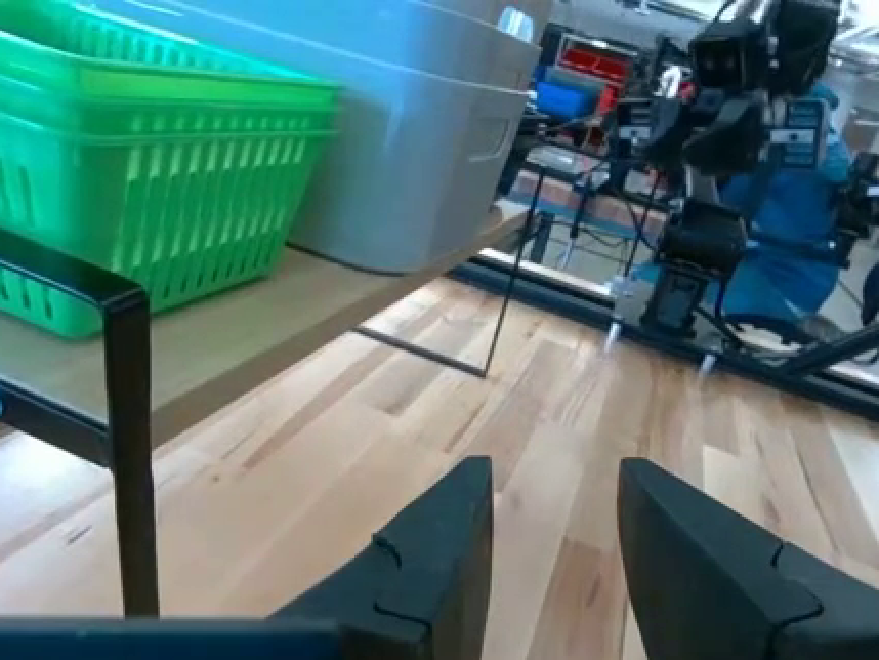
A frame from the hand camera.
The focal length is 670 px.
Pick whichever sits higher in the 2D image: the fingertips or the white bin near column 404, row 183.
The white bin near column 404, row 183.
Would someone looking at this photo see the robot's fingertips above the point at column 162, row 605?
Yep.
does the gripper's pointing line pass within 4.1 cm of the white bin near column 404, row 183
Nope.
